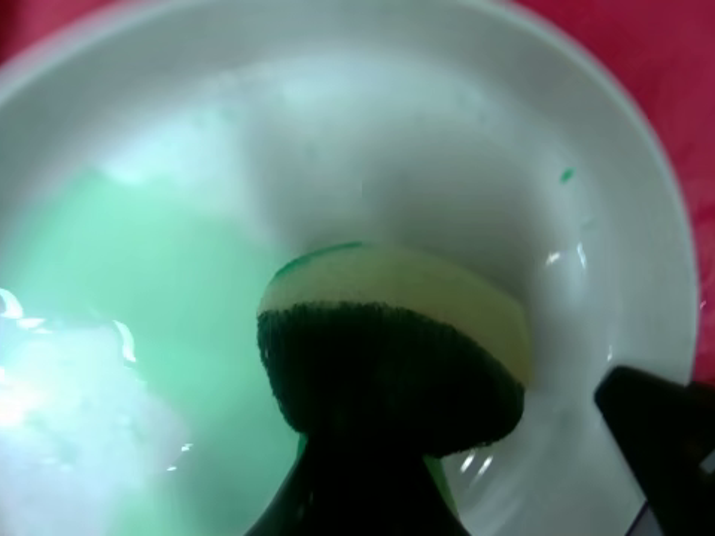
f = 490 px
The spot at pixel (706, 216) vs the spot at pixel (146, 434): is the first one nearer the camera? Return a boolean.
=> false
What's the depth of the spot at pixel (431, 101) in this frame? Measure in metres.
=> 0.106 m
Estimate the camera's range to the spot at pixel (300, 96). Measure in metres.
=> 0.099 m
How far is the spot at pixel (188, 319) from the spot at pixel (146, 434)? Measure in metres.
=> 0.029 m
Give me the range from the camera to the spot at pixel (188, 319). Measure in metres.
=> 0.106 m
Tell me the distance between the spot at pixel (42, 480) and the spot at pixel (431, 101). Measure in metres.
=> 0.119 m
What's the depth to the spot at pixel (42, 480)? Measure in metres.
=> 0.105 m
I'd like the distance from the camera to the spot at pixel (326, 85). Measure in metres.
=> 0.099 m
